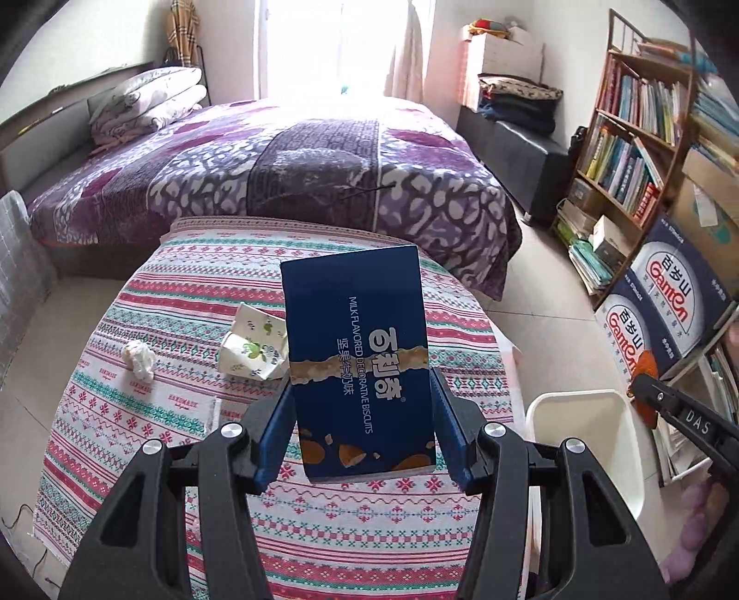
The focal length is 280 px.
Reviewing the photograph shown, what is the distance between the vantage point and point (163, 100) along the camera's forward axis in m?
0.961

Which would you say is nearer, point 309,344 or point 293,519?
point 309,344

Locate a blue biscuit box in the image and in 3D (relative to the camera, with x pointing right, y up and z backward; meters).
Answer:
(355, 341), at (-0.003, -0.013, -0.104)

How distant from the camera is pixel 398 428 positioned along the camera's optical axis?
10.1cm

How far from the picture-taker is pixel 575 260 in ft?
2.796

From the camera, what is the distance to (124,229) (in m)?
0.526

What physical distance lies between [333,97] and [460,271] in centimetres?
144.1

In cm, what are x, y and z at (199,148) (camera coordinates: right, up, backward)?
(-44.4, 42.4, -58.9)

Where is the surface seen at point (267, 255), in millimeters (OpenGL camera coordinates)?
(-150, 78, -418)

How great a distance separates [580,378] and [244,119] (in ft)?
4.779

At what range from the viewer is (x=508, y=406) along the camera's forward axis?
281mm

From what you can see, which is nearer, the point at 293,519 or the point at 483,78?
the point at 293,519

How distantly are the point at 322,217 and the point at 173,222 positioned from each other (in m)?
0.325

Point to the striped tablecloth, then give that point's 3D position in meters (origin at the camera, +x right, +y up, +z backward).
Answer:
[184,295], at (-0.260, 0.015, -0.353)

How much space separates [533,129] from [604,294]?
3.775 ft

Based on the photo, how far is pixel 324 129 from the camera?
25.89 inches

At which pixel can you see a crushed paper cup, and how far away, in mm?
(251,344), 289 mm

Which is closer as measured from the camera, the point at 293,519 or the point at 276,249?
the point at 293,519

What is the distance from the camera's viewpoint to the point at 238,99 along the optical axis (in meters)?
1.852

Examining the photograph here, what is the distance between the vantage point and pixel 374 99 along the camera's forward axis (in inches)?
52.68
